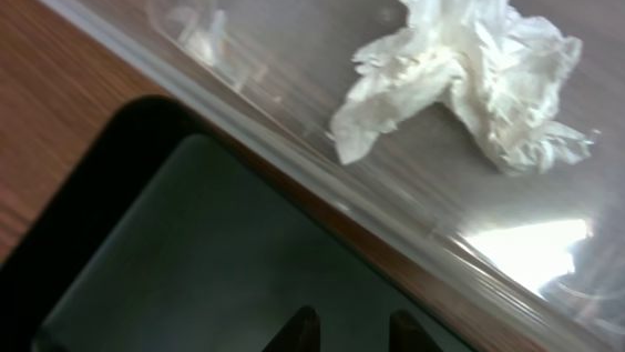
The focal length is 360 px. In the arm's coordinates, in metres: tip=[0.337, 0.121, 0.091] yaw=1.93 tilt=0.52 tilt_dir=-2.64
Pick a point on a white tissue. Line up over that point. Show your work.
White tissue: at (477, 58)
Spot straight below the gripper: (367, 271)
Error right in the picture ≈ 0.047 m
Error up in the picture ≈ 0.093 m
Picture right, in the arm's axes = (cos(yaw), sin(yaw)) = (cos(1.93), sin(1.93)) = (-0.352, 0.936)
Picture up, in the arm's axes = (-sin(yaw), cos(yaw)) = (-0.936, -0.352)
Move = error right × picture right + error up × picture up = 0.047 × (-0.352, 0.936) + 0.093 × (-0.936, -0.352) = (-0.104, 0.011) m
Goal = tip + move = (0.337, 0.121) + (-0.104, 0.011) = (0.233, 0.132) m
Distance to move = √((-0.104)² + 0.011²) = 0.105 m
Lined up already (within 0.02 m)? 0.105 ≥ 0.02, so no
